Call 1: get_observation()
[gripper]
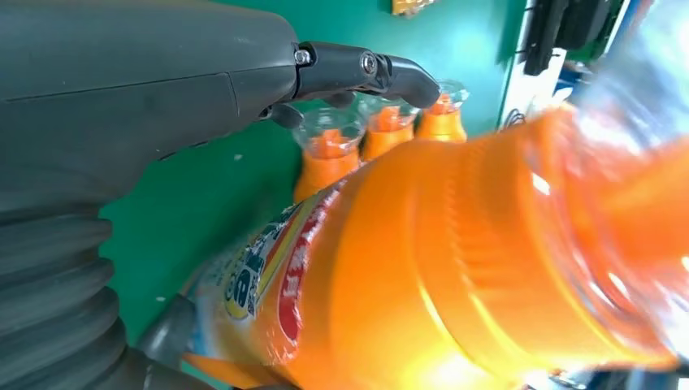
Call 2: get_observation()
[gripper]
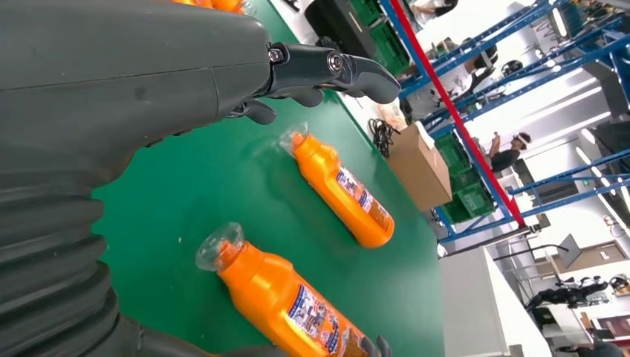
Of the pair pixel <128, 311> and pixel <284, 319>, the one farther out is pixel <284, 319>.
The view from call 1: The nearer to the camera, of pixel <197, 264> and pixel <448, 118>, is pixel <197, 264>.
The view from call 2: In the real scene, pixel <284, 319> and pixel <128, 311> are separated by 13.7 cm, point to point.
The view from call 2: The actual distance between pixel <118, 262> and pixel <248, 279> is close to 11.3 cm.
